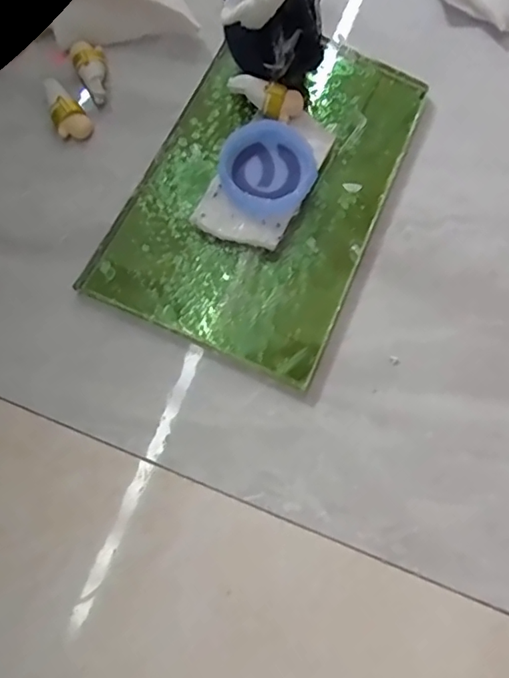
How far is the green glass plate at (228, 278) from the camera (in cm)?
15.0
